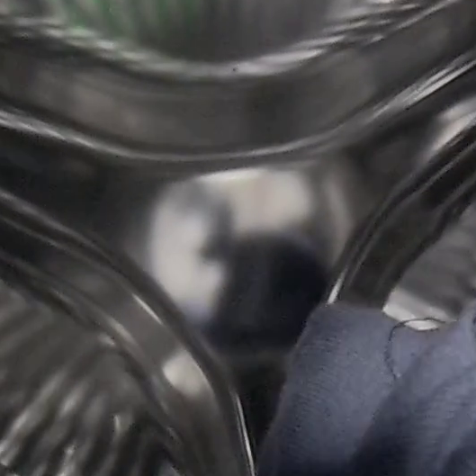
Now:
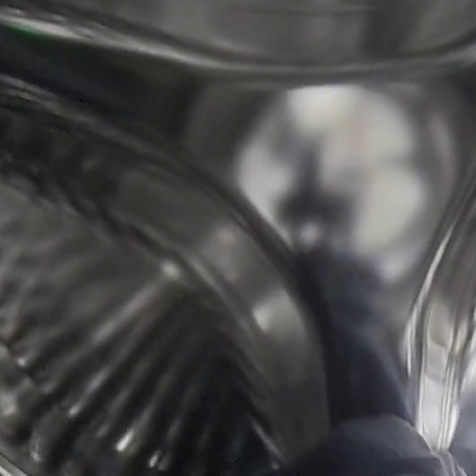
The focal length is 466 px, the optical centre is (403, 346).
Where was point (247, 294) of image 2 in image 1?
[159, 356]
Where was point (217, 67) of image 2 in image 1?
[127, 156]
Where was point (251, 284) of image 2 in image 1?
[162, 348]
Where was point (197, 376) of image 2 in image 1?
[119, 427]
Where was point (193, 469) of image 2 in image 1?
out of view
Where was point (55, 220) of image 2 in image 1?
out of view
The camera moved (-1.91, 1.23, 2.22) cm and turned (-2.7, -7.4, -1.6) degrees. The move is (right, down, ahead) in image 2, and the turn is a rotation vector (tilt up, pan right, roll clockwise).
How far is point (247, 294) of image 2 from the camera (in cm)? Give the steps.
In image 1: (159, 356)
Lens distortion: too large to triangulate
Depth by eye ≈ 18.2 cm
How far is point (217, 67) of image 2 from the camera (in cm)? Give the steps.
In image 1: (127, 156)
Lens distortion: too large to triangulate
Depth by eye ≈ 14.3 cm
